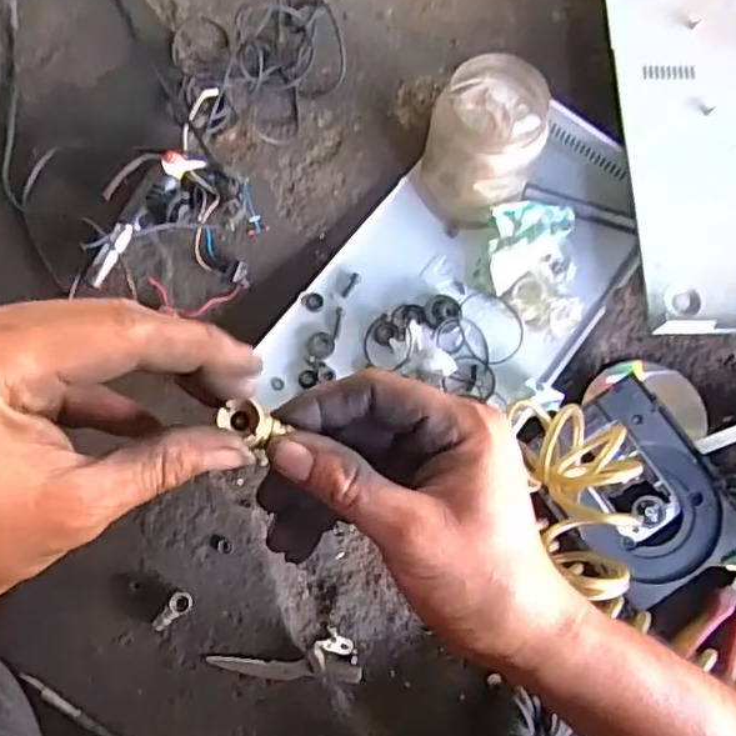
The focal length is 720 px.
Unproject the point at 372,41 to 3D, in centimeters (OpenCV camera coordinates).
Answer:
(0.5, -34.2, 79.3)

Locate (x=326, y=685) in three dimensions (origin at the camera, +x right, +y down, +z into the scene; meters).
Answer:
(-0.036, 0.280, 0.615)

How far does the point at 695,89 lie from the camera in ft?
2.37

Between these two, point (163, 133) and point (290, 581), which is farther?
point (163, 133)

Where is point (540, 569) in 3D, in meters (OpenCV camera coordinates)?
(0.070, 0.083, 0.291)

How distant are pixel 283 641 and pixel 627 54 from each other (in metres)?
0.65

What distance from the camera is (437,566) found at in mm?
272

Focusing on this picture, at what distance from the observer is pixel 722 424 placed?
67.9cm

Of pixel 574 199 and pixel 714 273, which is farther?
pixel 574 199

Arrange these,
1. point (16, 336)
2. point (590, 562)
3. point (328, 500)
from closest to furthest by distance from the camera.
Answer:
point (16, 336)
point (328, 500)
point (590, 562)

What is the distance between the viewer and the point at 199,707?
0.62 m

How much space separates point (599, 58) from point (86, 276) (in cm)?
56.8

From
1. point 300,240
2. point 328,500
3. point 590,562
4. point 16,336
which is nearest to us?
point 16,336

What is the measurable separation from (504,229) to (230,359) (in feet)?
1.56

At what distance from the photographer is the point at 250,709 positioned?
0.62m

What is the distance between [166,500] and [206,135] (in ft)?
1.21

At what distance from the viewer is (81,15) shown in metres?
0.78

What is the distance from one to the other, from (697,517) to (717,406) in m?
0.12

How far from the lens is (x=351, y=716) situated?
609 millimetres

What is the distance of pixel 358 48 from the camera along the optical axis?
790 millimetres

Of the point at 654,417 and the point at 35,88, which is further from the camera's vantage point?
the point at 35,88

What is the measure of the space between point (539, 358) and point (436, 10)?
0.40 metres

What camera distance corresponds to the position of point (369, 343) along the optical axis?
67.8 cm
